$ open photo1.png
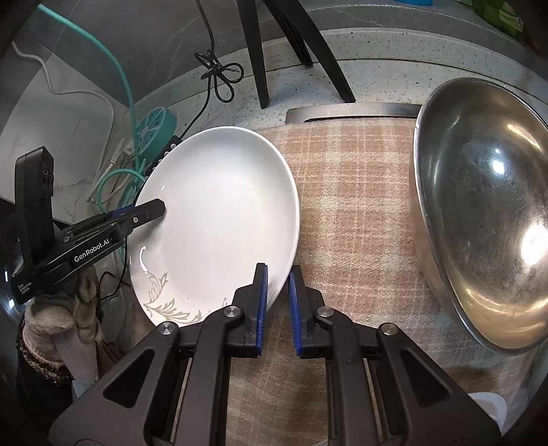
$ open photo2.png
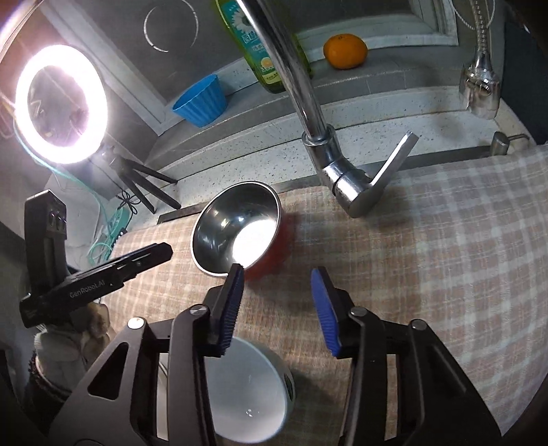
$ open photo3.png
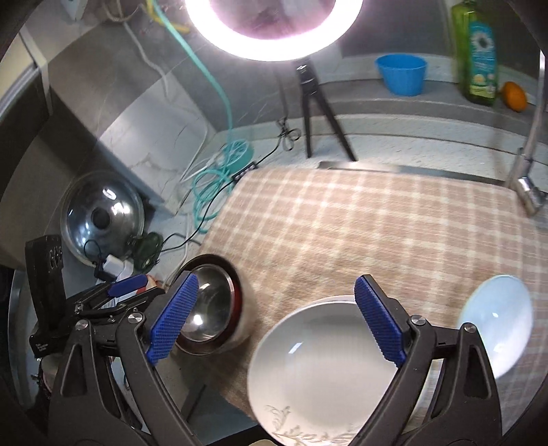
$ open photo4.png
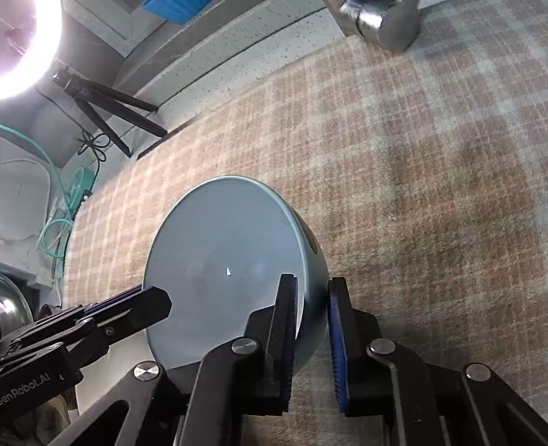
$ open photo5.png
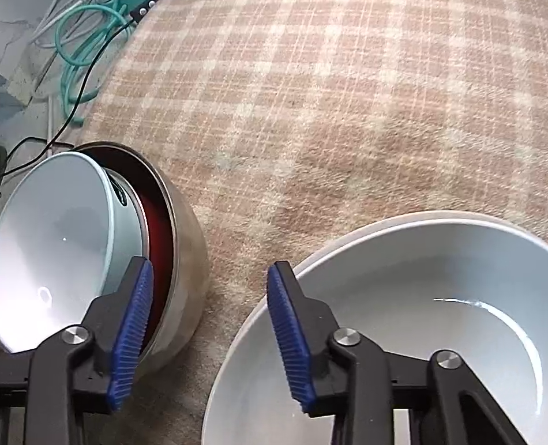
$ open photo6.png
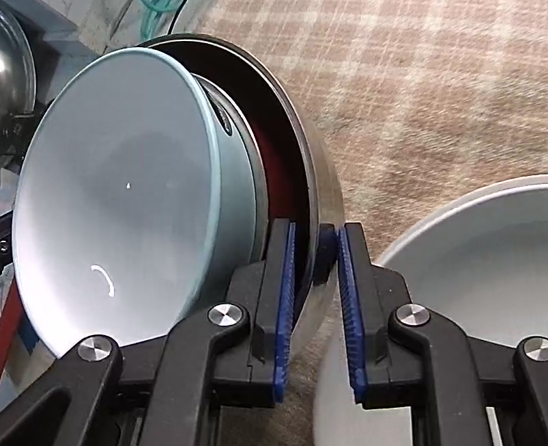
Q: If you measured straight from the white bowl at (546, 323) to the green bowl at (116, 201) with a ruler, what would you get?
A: 0.194 metres.
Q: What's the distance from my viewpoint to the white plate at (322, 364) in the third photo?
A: 0.200 metres.
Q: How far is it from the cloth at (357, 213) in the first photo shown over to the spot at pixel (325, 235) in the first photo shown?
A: 0.027 metres.
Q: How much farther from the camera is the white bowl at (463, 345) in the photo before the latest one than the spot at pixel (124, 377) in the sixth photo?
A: 0.075 metres.
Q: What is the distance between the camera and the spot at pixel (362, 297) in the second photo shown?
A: 0.174 metres.
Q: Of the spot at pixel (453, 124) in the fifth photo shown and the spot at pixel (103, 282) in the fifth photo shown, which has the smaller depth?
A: The spot at pixel (103, 282) in the fifth photo shown.
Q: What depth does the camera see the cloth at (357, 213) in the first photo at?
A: 0.138 metres.
